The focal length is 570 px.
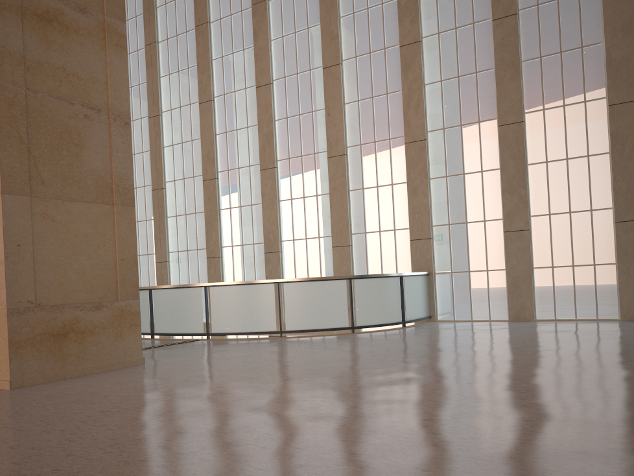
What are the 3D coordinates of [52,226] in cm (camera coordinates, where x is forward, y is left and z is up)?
(1117, 514, 22)

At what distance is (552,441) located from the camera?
5416mm

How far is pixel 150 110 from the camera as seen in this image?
28071mm

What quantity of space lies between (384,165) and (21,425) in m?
16.5

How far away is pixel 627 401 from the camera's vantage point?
6889 millimetres

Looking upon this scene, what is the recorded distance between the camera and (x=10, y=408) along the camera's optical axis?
27.5ft

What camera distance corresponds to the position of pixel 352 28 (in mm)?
22477

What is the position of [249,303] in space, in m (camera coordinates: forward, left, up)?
(17.32, 2.04, -1.98)

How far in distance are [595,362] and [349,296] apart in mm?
12629

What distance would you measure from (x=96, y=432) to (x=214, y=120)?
68.3ft

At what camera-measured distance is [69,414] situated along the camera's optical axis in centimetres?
777

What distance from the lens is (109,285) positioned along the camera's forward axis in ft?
39.8

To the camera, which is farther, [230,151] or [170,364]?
[230,151]

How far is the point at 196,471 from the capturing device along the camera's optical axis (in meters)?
5.03

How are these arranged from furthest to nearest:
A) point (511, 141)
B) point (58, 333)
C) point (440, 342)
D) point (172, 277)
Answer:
point (172, 277)
point (511, 141)
point (440, 342)
point (58, 333)

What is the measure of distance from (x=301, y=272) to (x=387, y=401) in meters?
15.9

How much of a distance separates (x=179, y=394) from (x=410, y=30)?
1665cm

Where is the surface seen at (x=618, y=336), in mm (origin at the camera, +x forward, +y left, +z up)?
(13193, -6983, -2289)

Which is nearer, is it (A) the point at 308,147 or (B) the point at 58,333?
(B) the point at 58,333

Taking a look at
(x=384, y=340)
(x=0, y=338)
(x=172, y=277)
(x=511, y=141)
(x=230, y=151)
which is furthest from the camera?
(x=172, y=277)

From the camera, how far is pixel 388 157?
21.5 metres

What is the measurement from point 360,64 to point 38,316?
15658 mm
